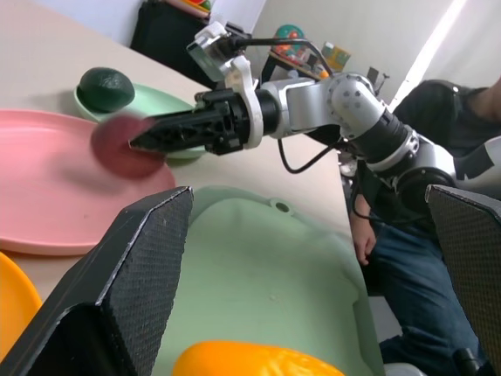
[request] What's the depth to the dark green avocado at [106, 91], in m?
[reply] About 0.421 meters
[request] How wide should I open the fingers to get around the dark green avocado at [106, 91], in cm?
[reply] About 6.6 centimeters
